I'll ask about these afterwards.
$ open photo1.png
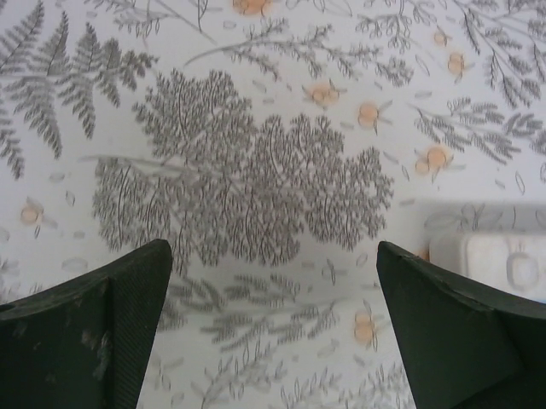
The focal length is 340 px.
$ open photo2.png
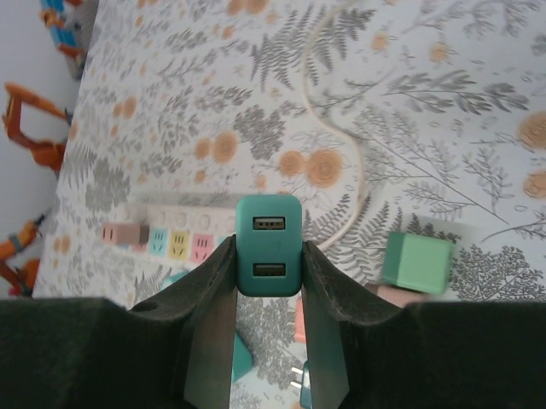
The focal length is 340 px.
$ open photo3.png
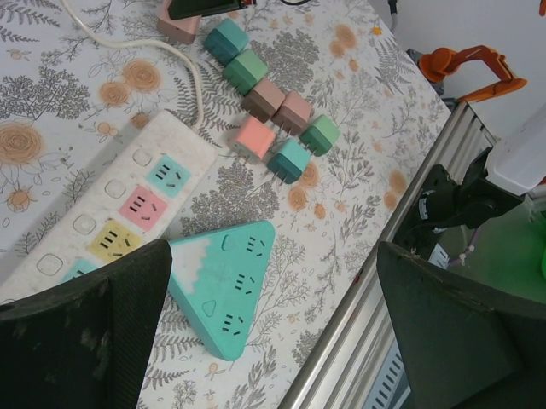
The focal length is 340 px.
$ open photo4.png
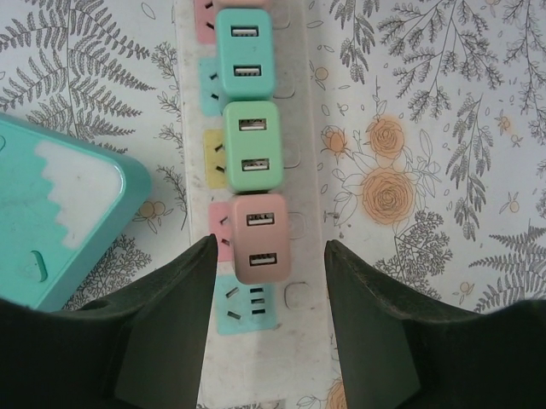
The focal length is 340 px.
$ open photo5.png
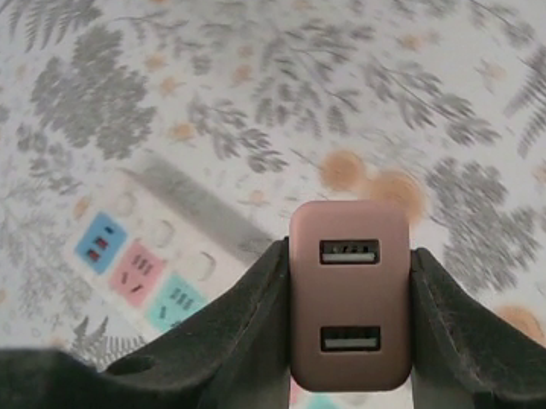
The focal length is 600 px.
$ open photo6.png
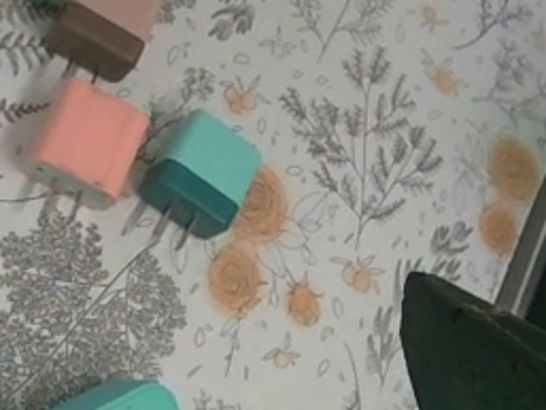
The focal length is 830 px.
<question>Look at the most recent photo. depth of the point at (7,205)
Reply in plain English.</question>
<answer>34.5cm or so.</answer>
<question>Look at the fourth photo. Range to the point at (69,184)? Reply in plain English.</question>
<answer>It's roughly 16.6cm from the lens.</answer>
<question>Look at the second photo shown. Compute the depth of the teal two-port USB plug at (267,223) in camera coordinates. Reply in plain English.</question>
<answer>About 13.0cm.</answer>
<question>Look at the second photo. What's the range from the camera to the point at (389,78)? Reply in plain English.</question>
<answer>It's 30.9cm away.</answer>
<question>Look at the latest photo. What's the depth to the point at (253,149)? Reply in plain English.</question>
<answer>Looks like 39.0cm.</answer>
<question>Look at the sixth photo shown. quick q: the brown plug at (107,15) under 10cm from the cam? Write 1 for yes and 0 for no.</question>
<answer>0</answer>
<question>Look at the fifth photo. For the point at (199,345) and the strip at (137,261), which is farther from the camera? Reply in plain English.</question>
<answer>That would be the strip at (137,261).</answer>
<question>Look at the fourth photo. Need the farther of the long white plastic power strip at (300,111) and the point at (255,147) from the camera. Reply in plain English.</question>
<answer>It would be the long white plastic power strip at (300,111).</answer>
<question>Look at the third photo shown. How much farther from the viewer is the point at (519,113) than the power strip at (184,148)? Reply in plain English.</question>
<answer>That's about 31.8cm.</answer>
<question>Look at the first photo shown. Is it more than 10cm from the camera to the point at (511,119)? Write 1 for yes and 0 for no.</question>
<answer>1</answer>
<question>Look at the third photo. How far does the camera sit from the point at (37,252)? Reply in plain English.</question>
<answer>The point at (37,252) sits about 27.3cm away.</answer>
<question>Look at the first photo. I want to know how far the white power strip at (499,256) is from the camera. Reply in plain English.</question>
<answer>Roughly 15.7cm.</answer>
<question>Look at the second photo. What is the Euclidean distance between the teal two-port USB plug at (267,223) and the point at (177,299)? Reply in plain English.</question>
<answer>About 5.6cm.</answer>
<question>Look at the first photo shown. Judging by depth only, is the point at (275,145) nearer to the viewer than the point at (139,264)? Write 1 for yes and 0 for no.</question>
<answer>0</answer>
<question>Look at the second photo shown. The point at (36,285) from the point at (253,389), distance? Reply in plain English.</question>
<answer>Close to 61.7cm.</answer>
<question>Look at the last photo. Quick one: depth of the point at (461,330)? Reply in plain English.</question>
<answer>12.6cm from the camera.</answer>
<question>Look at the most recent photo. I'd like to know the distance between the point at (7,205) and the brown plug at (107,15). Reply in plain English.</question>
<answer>9.5cm</answer>
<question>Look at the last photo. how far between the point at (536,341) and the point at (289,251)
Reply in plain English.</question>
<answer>Around 30.6cm.</answer>
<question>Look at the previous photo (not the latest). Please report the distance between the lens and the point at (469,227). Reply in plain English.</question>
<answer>Maybe 33.8cm.</answer>
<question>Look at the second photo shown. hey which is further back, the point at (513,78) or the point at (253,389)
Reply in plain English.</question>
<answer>My answer is the point at (253,389).</answer>
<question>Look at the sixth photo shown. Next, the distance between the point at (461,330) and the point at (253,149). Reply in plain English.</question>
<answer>About 27.0cm apart.</answer>
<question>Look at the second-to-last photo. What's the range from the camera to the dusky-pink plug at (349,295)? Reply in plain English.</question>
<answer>That's 12.6cm.</answer>
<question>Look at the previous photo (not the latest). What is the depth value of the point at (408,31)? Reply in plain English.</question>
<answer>About 39.2cm.</answer>
